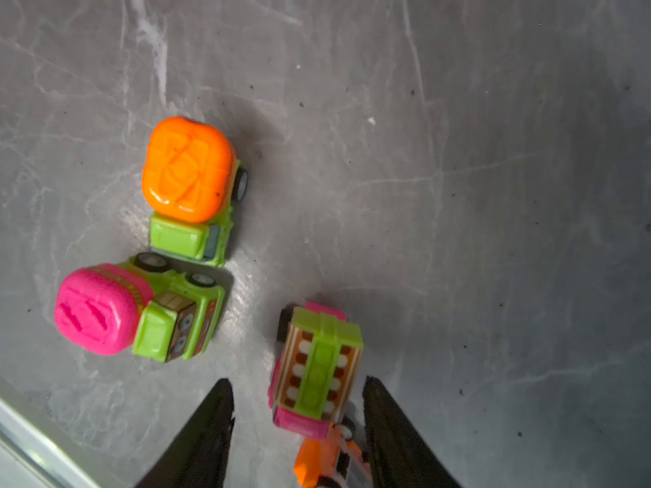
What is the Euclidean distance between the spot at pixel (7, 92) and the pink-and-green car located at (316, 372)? 16.6 centimeters.
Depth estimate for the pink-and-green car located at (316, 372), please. 9.2 centimeters.
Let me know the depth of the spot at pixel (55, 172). 10.7 centimeters.
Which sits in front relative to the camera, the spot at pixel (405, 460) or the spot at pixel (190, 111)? The spot at pixel (405, 460).
